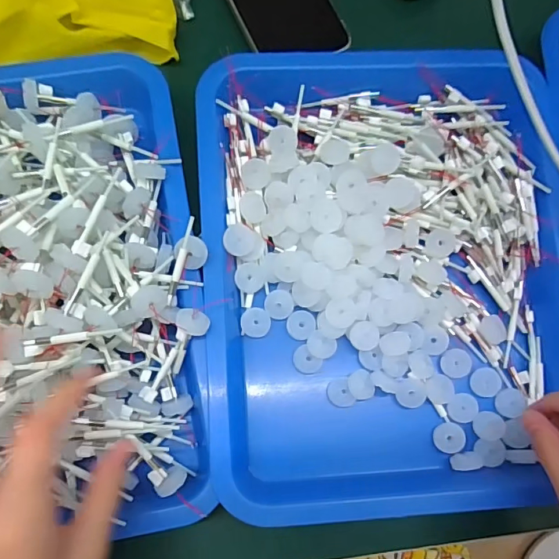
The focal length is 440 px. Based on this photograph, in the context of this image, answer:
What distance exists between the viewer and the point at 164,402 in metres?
0.29

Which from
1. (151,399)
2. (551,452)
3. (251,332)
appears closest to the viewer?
(551,452)

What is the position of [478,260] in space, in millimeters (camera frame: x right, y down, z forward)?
(148, -11, 334)

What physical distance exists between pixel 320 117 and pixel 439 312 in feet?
0.56

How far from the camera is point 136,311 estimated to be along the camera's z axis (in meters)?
0.27

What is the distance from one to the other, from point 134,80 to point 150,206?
98 millimetres

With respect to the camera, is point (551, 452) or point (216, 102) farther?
point (216, 102)

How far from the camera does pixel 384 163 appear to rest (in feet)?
1.10

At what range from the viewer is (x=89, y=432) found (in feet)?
0.83

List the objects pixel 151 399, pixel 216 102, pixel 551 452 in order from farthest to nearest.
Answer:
1. pixel 216 102
2. pixel 151 399
3. pixel 551 452

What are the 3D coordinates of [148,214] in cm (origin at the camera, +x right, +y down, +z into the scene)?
(-8.7, -3.9, 31.1)

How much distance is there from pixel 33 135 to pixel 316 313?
210 millimetres

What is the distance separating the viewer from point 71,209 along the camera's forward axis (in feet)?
0.92

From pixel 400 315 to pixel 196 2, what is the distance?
305mm

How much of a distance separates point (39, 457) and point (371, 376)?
0.680ft

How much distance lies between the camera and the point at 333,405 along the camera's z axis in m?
0.31

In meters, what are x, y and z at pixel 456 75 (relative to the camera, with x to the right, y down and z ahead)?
(0.132, -0.146, 0.360)

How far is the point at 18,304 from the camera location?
28.9cm

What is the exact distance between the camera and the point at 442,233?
331 millimetres

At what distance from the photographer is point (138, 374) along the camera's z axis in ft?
0.96

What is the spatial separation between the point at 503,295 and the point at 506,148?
0.11 m

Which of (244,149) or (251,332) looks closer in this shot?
(251,332)

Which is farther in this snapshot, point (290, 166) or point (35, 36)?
point (35, 36)
